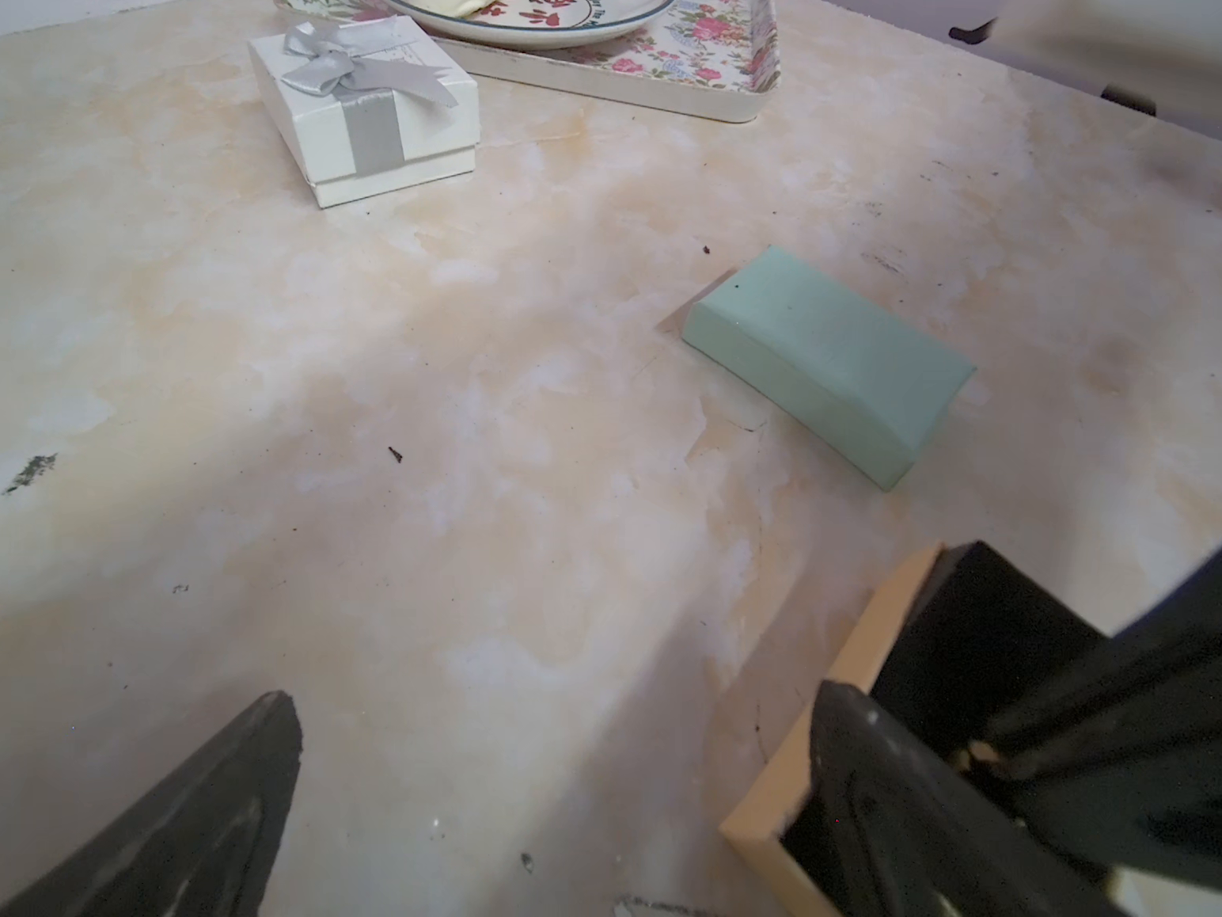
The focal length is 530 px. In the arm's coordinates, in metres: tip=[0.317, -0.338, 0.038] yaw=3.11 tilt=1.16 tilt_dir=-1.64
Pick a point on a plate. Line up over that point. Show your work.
Plate: at (567, 8)
Going straight down, the gripper lands at: (540, 751)
Error right in the picture ≈ 0.015 m
Error up in the picture ≈ 0.395 m
Picture right, in the arm's axes = (cos(yaw), sin(yaw)) = (cos(3.11), sin(3.11)) = (-1.000, 0.032)
Picture up, in the arm's axes = (-sin(yaw), cos(yaw)) = (-0.032, -1.000)
Move = error right · picture right + error up · picture up = 0.015 · (-1.000, 0.032) + 0.395 · (-0.032, -1.000) = (-0.028, -0.395) m
Target = tip + move = (0.317, -0.338) + (-0.028, -0.395) = (0.289, -0.733) m
Length of the move = √((-0.028)² + (-0.395)²) = 0.396 m
Already lined up (within 0.02 m)? 0.396 ≥ 0.02, so no
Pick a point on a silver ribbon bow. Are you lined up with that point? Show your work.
Silver ribbon bow: at (361, 80)
Going straight down, the gripper lands at: (540, 751)
Error right in the picture ≈ -0.074 m
Error up in the picture ≈ 0.205 m
Picture right, in the arm's axes = (cos(yaw), sin(yaw)) = (cos(3.11), sin(3.11)) = (-1.000, 0.032)
Picture up, in the arm's axes = (-sin(yaw), cos(yaw)) = (-0.032, -1.000)
Move = error right · picture right + error up · picture up = -0.074 · (-1.000, 0.032) + 0.205 · (-0.032, -1.000) = (0.067, -0.207) m
Target = tip + move = (0.317, -0.338) + (0.067, -0.207) = (0.384, -0.545) m
Length of the move = √(0.067² + (-0.207)²) = 0.218 m
Lined up (within 0.02 m)? 0.218 ≥ 0.02, so no
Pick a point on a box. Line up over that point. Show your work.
Box: at (434, 130)
Going straight down, the gripper lands at: (540, 751)
Error right in the picture ≈ -0.047 m
Error up in the picture ≈ 0.207 m
Picture right, in the arm's axes = (cos(yaw), sin(yaw)) = (cos(3.11), sin(3.11)) = (-1.000, 0.032)
Picture up, in the arm's axes = (-sin(yaw), cos(yaw)) = (-0.032, -1.000)
Move = error right · picture right + error up · picture up = -0.047 · (-1.000, 0.032) + 0.207 · (-0.032, -1.000) = (0.040, -0.209) m
Target = tip + move = (0.317, -0.338) + (0.040, -0.209) = (0.357, -0.547) m
Length of the move = √(0.040² + (-0.209)²) = 0.213 m
Already lined up (within 0.02 m)? 0.213 ≥ 0.02, so no
